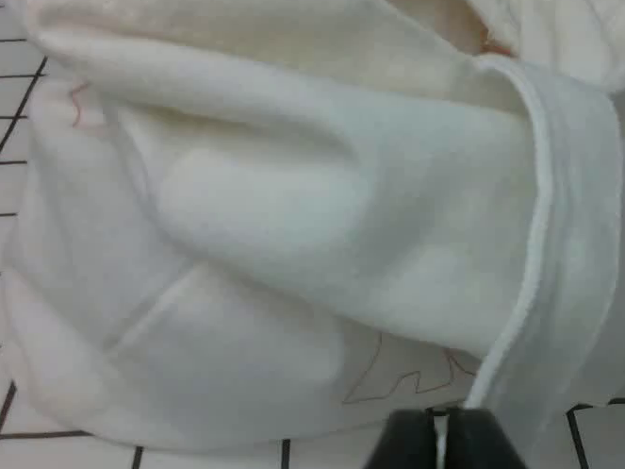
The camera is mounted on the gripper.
### What depth does the camera see pixel (89, 386) at? No need to be exact.
Approximately 263 mm.

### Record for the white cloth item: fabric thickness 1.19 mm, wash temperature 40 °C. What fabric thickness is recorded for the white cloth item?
The recorded fabric thickness is 1.19 mm.

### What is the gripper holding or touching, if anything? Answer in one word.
Fabric

### Tell me how far into the scene pixel (225, 222) sits, measured from the camera. No need to be exact.
Approximately 180 mm.

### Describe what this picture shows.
A crumpled piece of white fabric with a stitched edge and thin reddish outlines lies on a white surface with black grid lines, with dark gripper tips at the bottom.

### From this vantage point, how far off is pixel (134, 338)? No need to be exact.
Approximately 231 mm.

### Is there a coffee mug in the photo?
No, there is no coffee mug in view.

### Along the viewing direction, how far away is the spot @ (269, 221)? No need to be exact.
Approximately 176 mm.

